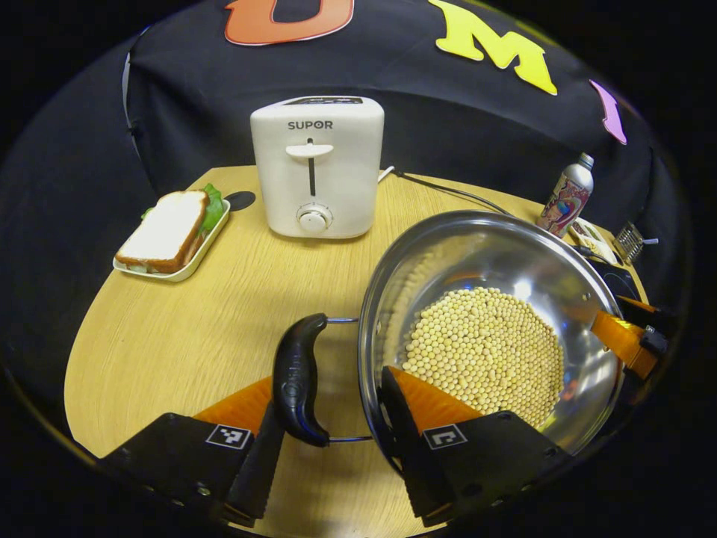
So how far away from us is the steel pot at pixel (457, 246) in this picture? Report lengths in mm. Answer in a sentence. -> Its depth is about 194 mm.
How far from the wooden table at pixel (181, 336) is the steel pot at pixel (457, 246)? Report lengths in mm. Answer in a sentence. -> It comes to 257 mm.
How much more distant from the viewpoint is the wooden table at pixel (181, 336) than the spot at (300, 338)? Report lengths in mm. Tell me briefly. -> 41 mm behind.
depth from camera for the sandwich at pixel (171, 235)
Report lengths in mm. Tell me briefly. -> 193 mm from the camera.
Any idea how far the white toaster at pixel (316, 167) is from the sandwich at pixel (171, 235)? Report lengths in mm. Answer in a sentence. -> They're about 172 mm apart.
